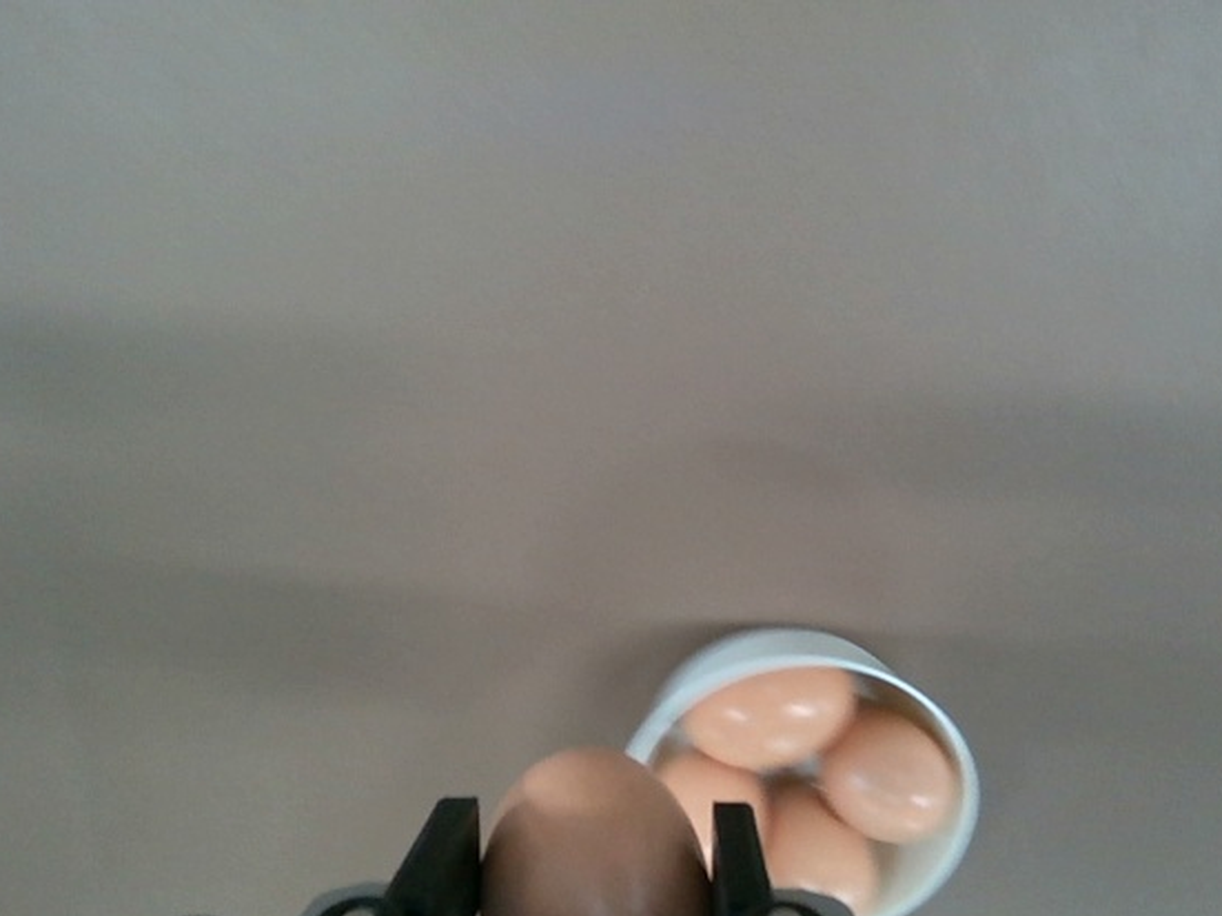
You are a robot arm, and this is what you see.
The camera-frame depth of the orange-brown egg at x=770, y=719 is 28.6 cm.
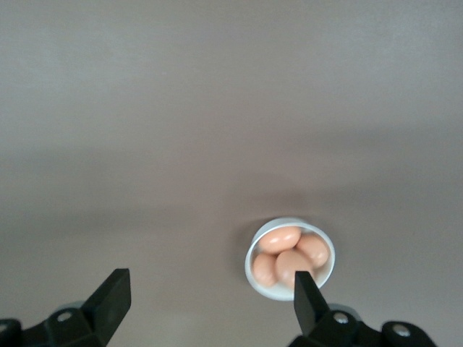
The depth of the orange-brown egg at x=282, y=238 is 37.5 cm.
